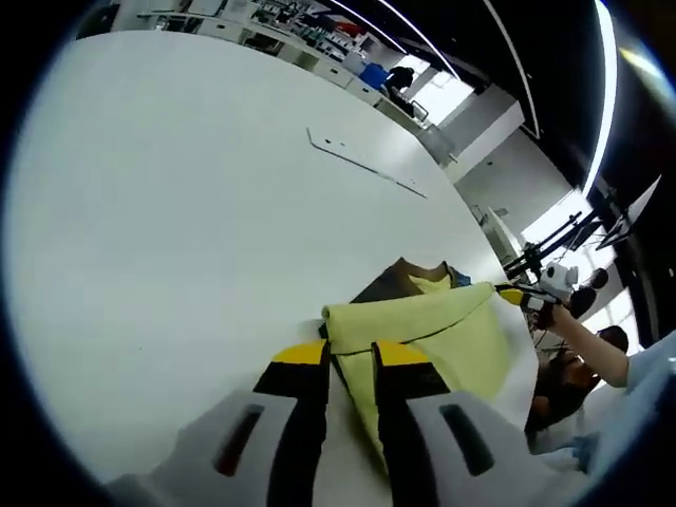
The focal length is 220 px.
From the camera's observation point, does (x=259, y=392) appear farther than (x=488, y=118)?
No

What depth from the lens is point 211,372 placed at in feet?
0.272

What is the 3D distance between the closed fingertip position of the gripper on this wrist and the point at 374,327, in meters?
0.035

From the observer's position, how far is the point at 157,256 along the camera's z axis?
0.093 m

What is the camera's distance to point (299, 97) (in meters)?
0.369

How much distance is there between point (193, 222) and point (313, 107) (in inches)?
14.32

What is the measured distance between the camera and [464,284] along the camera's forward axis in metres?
0.306

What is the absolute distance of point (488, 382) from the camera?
21.2 centimetres

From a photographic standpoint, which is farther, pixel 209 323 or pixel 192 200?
pixel 192 200

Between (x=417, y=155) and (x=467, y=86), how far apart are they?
5.587 metres

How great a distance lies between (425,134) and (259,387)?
3.016 meters

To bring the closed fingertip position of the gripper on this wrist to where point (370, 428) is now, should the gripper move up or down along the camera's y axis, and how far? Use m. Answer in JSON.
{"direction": "down", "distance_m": 0.064}

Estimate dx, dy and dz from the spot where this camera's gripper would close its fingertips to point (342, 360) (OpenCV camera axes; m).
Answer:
(-0.001, 0.022, 0.005)

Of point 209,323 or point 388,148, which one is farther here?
point 388,148

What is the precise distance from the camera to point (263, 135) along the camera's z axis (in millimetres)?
222

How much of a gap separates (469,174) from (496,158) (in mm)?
814

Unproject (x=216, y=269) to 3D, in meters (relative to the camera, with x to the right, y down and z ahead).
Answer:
(-0.080, 0.014, 0.116)

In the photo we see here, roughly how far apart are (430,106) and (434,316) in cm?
599.8

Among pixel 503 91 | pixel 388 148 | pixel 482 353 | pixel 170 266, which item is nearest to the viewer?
pixel 170 266

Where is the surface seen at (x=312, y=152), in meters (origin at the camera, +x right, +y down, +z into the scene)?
(-0.047, -0.120, 0.264)

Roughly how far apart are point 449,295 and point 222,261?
23.2 cm

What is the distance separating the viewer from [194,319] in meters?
0.093

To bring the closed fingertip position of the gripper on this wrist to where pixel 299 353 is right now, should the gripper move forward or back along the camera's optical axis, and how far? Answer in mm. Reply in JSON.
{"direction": "back", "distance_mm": 28}

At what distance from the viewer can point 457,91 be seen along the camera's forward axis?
4080 mm

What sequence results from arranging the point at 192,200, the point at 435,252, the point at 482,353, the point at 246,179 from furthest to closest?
1. the point at 435,252
2. the point at 482,353
3. the point at 246,179
4. the point at 192,200

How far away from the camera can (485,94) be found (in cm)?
304.5

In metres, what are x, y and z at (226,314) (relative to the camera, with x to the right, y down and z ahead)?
(-0.068, 0.038, 0.106)
